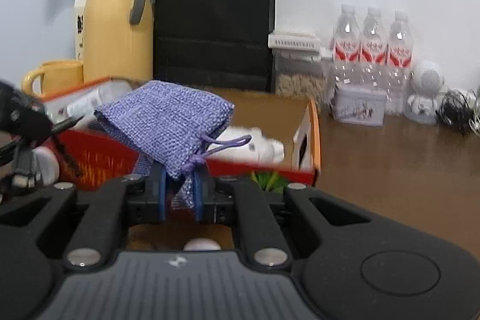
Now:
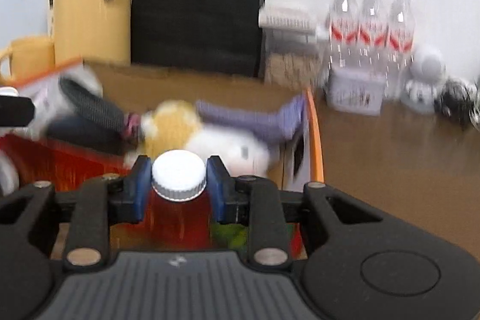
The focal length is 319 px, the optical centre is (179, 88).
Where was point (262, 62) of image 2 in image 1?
[272, 81]
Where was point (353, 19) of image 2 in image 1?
[355, 40]
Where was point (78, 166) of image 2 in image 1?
[117, 152]
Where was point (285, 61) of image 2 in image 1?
[293, 80]
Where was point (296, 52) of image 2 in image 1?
[303, 72]
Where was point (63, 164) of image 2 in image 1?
[104, 151]
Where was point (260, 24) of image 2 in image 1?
[270, 45]
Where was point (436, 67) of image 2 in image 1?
[435, 80]
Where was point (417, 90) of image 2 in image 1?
[419, 103]
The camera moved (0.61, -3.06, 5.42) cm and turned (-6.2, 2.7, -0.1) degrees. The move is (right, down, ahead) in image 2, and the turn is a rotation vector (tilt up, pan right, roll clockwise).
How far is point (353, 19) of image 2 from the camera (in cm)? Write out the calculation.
Same point in image 1: (355, 40)
Lens distortion: too large to triangulate
Depth by eye ~ 54.0 cm
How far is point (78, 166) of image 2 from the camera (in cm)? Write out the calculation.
Same point in image 1: (117, 152)
Lens distortion: too large to triangulate
Depth by eye ~ 22.1 cm
